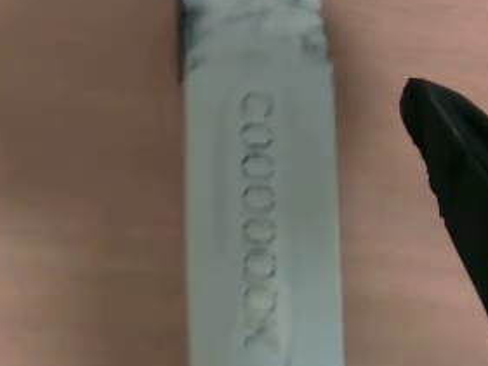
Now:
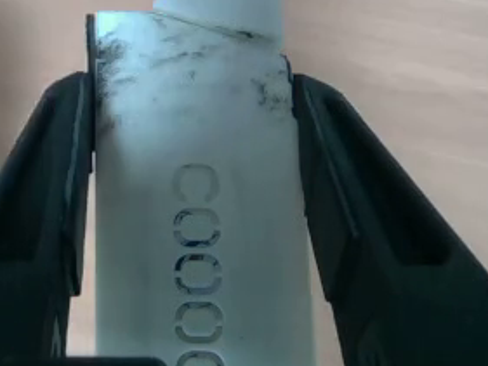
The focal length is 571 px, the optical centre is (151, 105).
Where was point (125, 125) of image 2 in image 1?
moved
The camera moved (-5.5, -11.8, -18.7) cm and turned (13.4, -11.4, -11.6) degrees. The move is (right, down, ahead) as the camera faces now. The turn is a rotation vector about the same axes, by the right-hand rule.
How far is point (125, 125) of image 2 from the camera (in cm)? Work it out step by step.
Same point in image 1: it moved, so can't triangulate
Depth ≈ 11.5 cm
